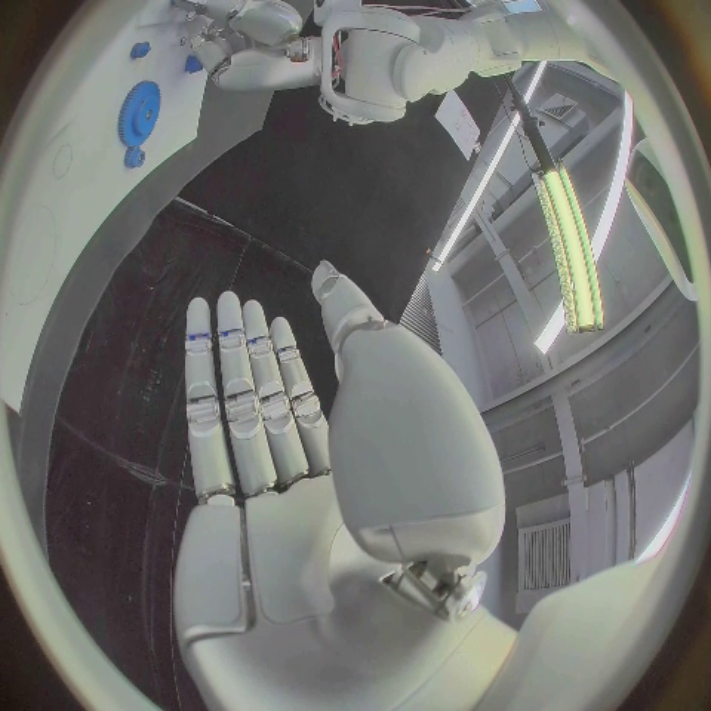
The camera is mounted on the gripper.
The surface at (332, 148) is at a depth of 2.4 feet.
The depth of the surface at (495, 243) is 6.4 feet.
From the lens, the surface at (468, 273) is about 8.4 feet away.
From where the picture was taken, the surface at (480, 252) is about 7.8 feet away.
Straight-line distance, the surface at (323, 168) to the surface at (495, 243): 7.5 feet.
